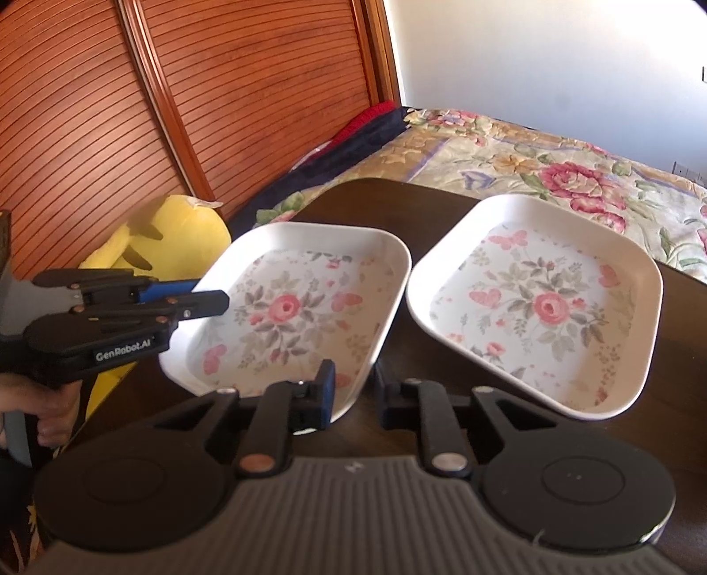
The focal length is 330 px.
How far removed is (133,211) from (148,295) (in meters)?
0.511

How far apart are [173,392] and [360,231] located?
0.526 feet

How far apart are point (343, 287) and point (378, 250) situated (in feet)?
0.108

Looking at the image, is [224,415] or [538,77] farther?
[538,77]

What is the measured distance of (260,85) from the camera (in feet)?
2.082

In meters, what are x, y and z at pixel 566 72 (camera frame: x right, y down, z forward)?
(1.043, -1.088, 1.095)

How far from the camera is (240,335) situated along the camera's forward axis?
0.638 feet

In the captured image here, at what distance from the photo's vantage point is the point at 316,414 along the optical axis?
0.091 meters

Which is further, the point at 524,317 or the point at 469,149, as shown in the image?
the point at 469,149

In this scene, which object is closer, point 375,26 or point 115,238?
point 115,238

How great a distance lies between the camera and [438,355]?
0.161m

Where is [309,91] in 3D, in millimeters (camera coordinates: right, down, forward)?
(-129, -533, 751)

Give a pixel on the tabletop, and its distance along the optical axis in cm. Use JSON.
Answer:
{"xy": [367, 195], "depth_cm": 28.1}

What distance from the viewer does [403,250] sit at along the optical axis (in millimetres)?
192

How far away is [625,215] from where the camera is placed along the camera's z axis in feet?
1.868

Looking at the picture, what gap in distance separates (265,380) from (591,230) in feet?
0.725

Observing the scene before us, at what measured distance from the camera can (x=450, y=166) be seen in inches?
30.41

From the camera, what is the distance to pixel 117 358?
0.124 metres
